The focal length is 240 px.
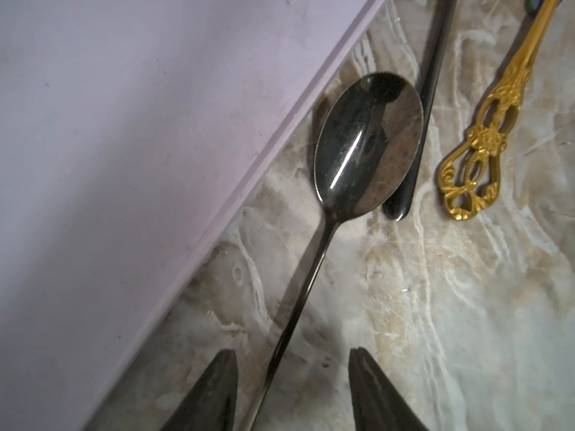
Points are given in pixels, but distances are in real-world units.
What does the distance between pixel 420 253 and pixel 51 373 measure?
0.169 meters

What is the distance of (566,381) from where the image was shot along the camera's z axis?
9.6 centimetres

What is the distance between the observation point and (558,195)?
3.91 inches

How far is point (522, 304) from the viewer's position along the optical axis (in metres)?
0.099

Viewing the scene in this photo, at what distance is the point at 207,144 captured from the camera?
4.22 inches

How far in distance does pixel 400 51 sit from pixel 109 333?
6.79 inches

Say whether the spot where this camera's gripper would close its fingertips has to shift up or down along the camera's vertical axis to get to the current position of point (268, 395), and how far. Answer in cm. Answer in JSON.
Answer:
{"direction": "down", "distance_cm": 2.1}

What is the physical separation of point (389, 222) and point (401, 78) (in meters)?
0.053

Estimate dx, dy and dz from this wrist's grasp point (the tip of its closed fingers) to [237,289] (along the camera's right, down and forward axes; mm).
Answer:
(-26, -22, 13)

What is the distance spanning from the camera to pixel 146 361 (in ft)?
0.355

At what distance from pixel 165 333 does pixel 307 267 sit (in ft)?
0.225

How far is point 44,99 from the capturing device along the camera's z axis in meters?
0.112

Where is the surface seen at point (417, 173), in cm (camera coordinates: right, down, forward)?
(5.6, -1.7, 10.2)

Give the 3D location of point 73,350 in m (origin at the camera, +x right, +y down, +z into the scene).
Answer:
(-0.093, 0.055, 0.108)

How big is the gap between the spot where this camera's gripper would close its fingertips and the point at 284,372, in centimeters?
1.6

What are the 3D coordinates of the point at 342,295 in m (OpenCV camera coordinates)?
(0.024, 0.033, 0.104)

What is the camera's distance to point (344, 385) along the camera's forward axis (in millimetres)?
102

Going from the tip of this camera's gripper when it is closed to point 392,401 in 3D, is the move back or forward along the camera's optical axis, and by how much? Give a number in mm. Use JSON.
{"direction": "back", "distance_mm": 30}

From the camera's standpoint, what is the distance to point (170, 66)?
10.9 centimetres

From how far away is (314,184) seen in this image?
10.6 centimetres

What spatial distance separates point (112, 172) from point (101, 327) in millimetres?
63

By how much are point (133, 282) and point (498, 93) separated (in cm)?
17.5
